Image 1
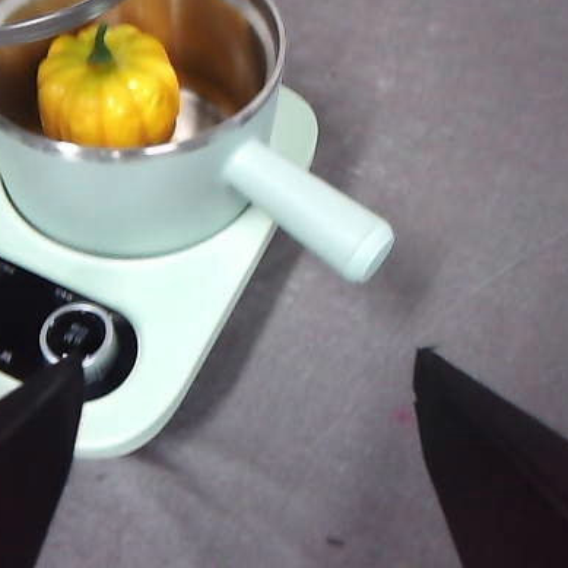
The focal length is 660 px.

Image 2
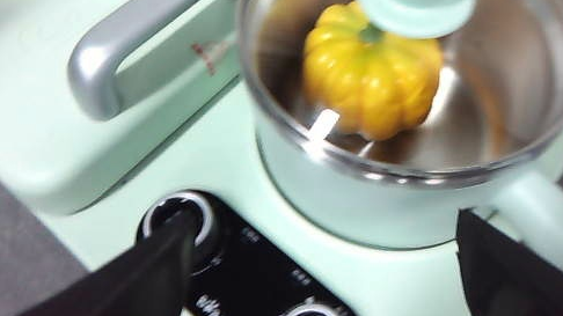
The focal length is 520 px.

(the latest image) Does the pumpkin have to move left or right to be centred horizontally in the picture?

left

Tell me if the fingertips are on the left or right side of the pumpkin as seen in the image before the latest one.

right

